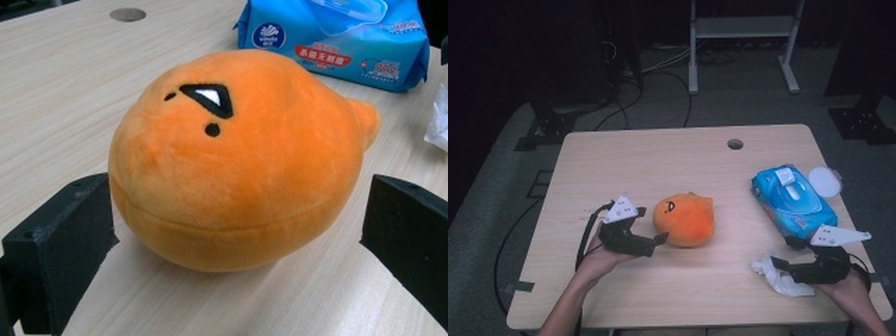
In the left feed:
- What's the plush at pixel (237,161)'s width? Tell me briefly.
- Best guess: 108mm.
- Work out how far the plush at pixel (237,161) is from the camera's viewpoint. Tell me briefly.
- 116mm or so.
